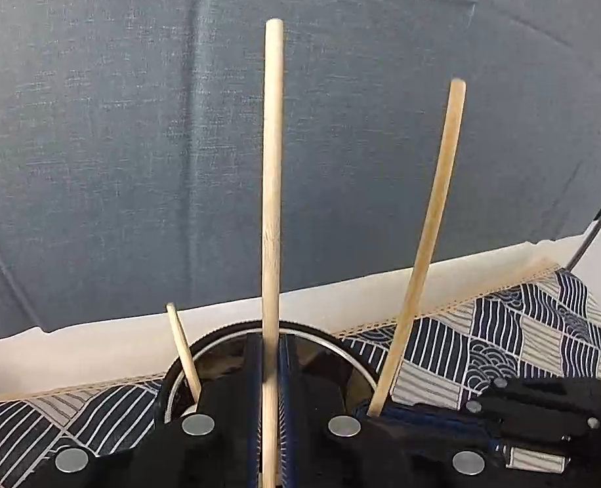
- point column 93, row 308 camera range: 314 millimetres
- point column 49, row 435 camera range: 243 millimetres
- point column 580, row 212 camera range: 616 millimetres
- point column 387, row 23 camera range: 236 millimetres
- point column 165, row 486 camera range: 58 millimetres
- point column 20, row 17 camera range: 145 millimetres
